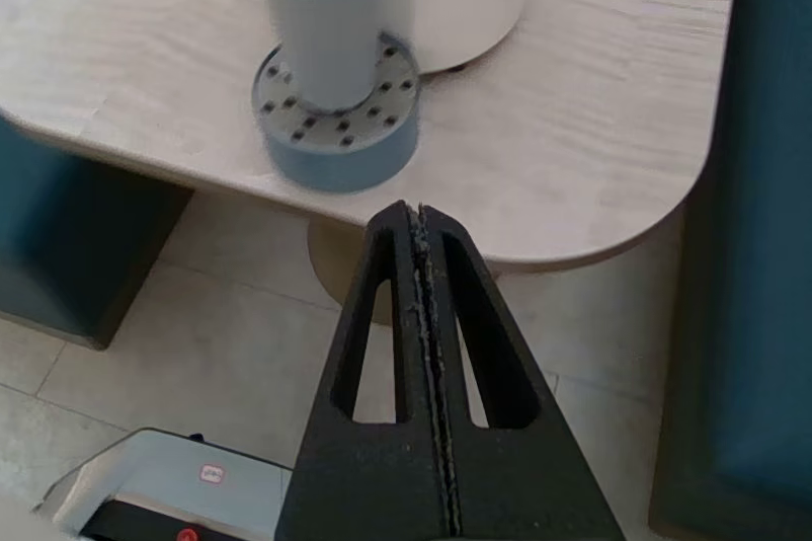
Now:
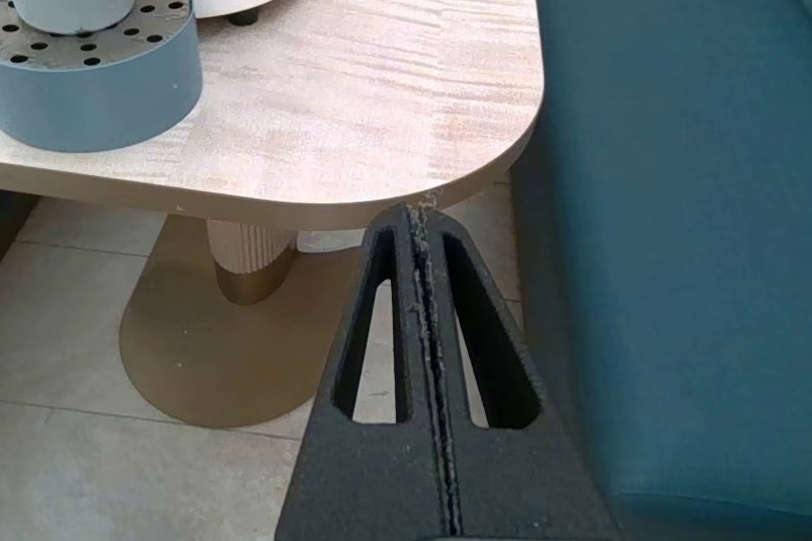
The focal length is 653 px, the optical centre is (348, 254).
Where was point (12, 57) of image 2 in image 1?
[292, 134]
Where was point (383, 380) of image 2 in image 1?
[533, 301]
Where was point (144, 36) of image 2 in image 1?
[382, 119]
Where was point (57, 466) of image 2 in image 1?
[256, 335]
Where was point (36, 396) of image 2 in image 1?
[242, 276]
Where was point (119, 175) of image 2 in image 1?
[357, 216]
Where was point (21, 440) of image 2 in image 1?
[230, 310]
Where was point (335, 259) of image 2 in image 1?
hidden
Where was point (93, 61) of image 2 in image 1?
[347, 141]
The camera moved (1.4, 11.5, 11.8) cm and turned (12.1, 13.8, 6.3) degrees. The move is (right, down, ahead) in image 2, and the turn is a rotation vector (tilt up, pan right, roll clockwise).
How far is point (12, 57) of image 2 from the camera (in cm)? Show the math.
In image 1: (292, 134)
Lens distortion: small
Without the rotation = (292, 134) rotated by (-12.1, -13.8, -6.3) degrees = (123, 287)
Shift in y = 287 − 57 = 230 px
Pixels from centre = 287 − 254 = 33 px
Depth = (focal length × move down − pixels from centre × move ahead) / shift = (653 × 11.5 − 33 × 11.8) / 230 = (7509.5 − 389.4) / 230 = 7120.1 / 230 = 31.0 cm
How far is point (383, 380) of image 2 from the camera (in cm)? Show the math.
In image 1: (533, 301)
Lens distortion: small
Without the rotation = (533, 301) rotated by (-12.1, -13.8, -6.3) degrees = (386, 427)
Shift in y = 427 − 380 = 47 px
Pixels from centre = 427 − 254 = 173 px
Depth = (focal length × move down − pixels from centre × move ahead) / shift = (653 × 11.5 − 173 × 11.8) / 47 = (7509.5 − 2041.4) / 47 = 5468.1 / 47 = 116.3 cm
